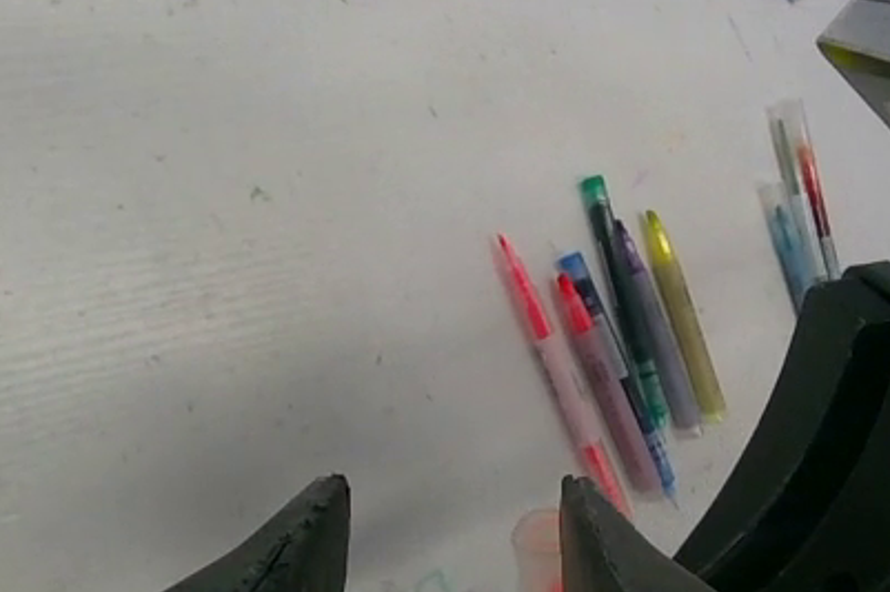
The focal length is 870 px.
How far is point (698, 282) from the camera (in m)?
0.428
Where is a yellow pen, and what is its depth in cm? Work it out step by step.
Pixel: (666, 269)
Edge pixels: (647, 211), (716, 419)
Apparent size = √((716 − 647)² + (419 − 211)²) = 219 px
Real size ≈ 10.4 cm
Depth = focal length × real size / apparent size = 870 × 10.4 / 219 = 41.3 cm
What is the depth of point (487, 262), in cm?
34.5
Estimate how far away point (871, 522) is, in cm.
14.2
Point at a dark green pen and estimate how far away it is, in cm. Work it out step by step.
Pixel: (593, 189)
Edge pixels: (589, 179), (662, 426)
Apparent size = √((662 − 589)² + (426 − 179)²) = 258 px
Real size ≈ 11.5 cm
Depth = focal length × real size / apparent size = 870 × 11.5 / 258 = 38.8 cm
